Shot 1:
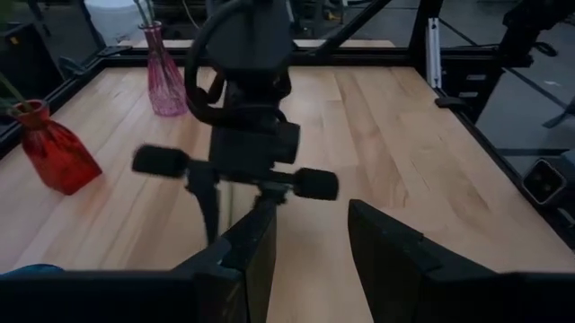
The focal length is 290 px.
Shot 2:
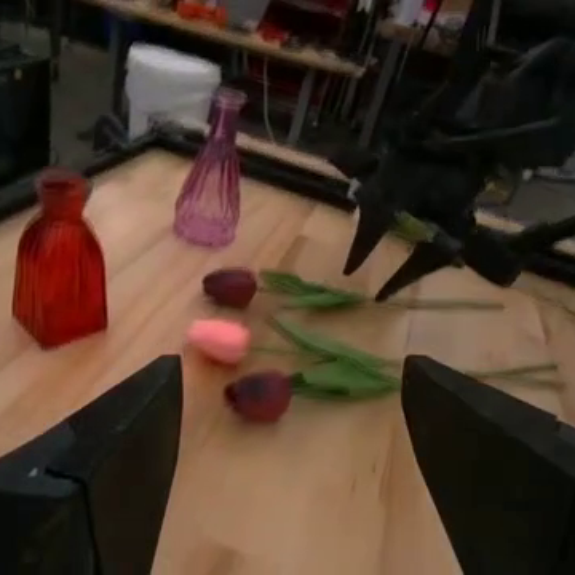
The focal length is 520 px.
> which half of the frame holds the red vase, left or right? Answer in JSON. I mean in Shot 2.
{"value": "left"}
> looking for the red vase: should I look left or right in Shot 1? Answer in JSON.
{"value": "left"}
